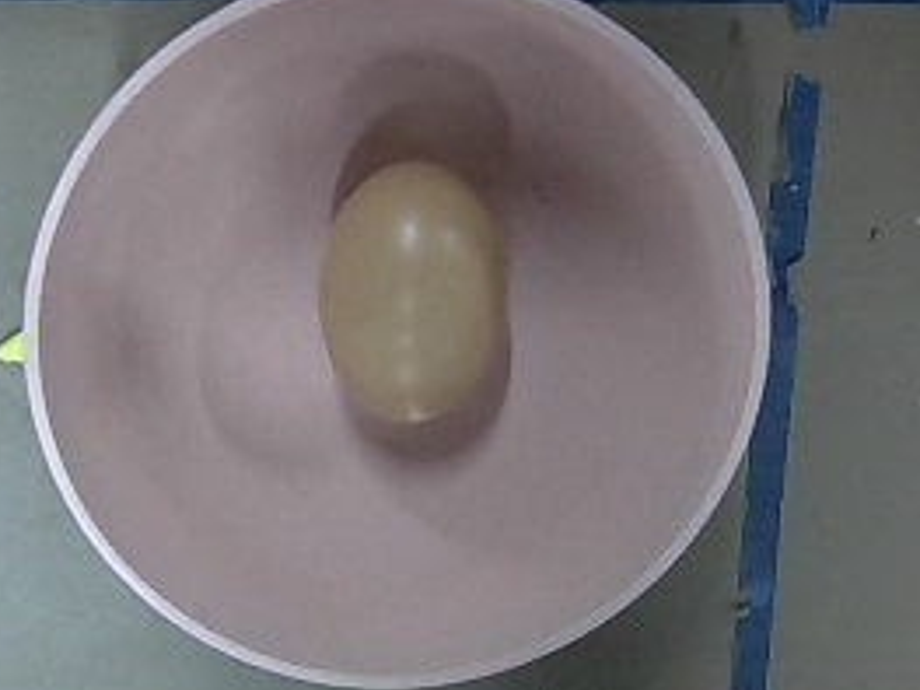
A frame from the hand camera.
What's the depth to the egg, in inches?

13.9 in

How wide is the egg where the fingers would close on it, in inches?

1.6 in

